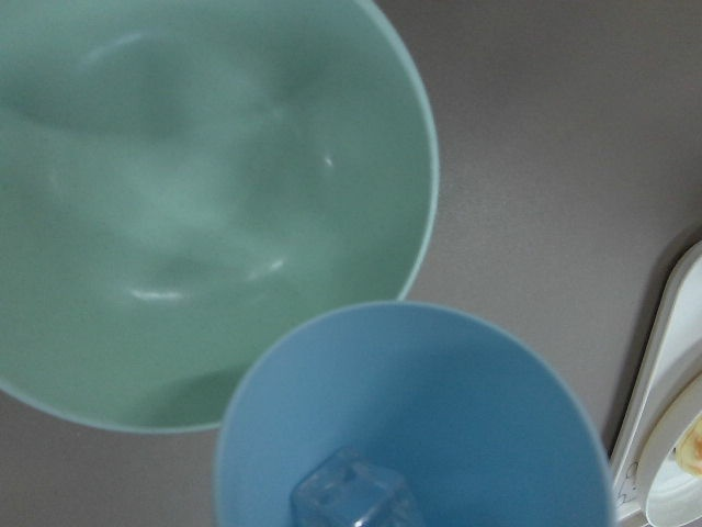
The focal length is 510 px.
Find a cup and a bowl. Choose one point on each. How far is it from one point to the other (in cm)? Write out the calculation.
Cup: pixel (439, 396), depth ≈ 14.8 cm
Bowl: pixel (166, 220), depth ≈ 19.1 cm
Gap across the image ≈ 11.0 cm
Depth gap = 19.1 − 14.8 = 4.3 cm
Total distance = √(gap across the image² + depth gap²) = √(11.0² + 4.3²) = 11.8 cm
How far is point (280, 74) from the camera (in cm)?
18.0
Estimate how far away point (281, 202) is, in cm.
20.2
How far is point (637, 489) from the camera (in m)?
0.417
